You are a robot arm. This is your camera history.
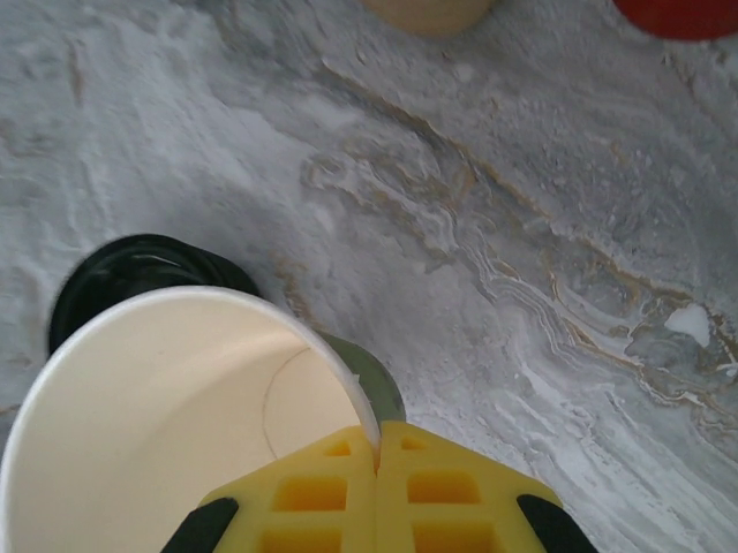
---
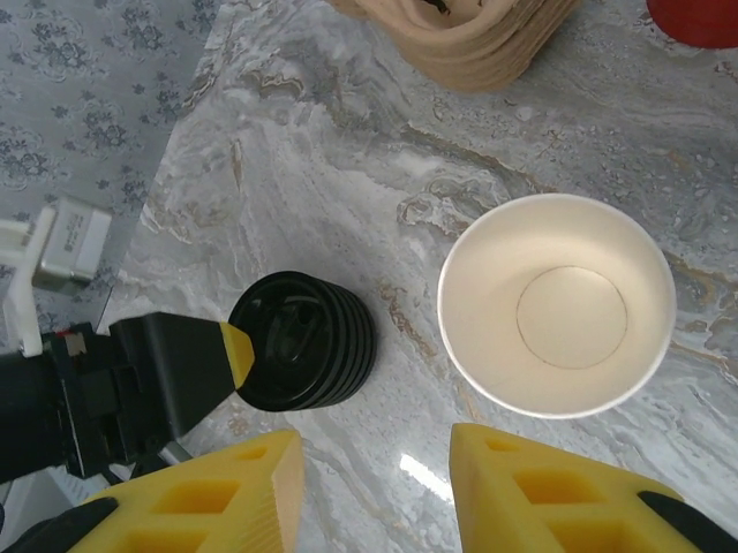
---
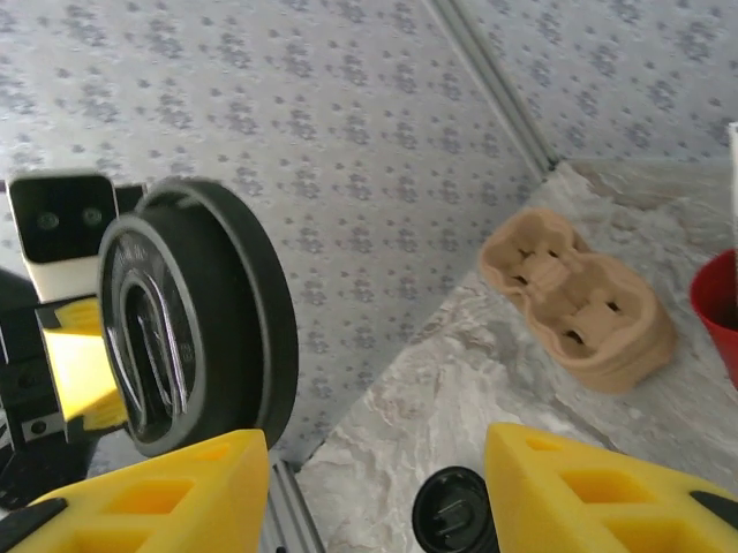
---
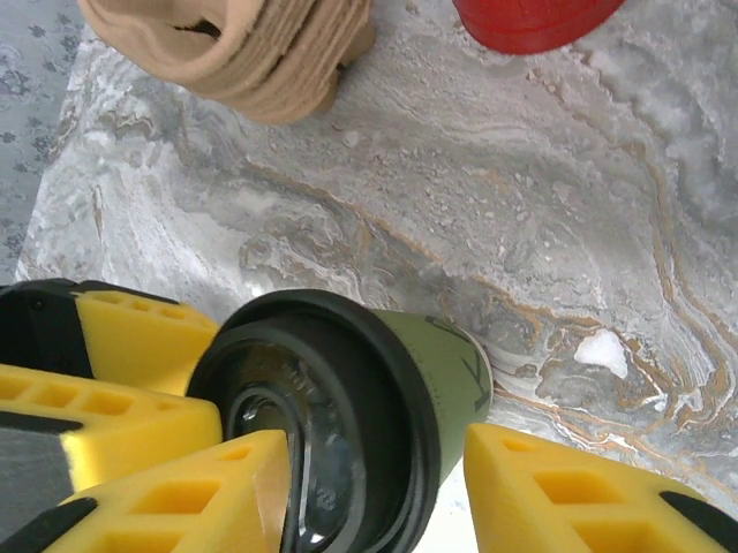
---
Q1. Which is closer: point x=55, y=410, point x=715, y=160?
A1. Point x=55, y=410

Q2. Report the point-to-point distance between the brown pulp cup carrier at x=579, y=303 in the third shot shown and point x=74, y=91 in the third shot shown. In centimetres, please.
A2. 63.5 centimeters

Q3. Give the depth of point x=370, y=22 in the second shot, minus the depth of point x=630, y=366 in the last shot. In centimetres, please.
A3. 18.2 centimeters

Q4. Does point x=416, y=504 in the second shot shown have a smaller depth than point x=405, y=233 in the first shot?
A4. Nope

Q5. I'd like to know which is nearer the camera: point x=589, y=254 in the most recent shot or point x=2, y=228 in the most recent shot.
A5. Point x=589, y=254 in the most recent shot

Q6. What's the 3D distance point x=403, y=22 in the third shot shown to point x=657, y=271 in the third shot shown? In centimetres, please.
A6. 50.8 centimeters

